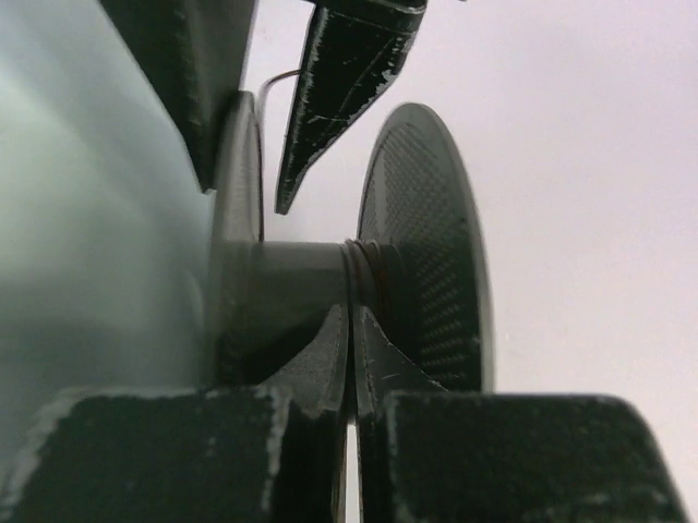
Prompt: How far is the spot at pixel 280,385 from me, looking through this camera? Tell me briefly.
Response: Estimated at 80mm.

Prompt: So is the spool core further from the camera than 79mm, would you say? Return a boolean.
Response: True

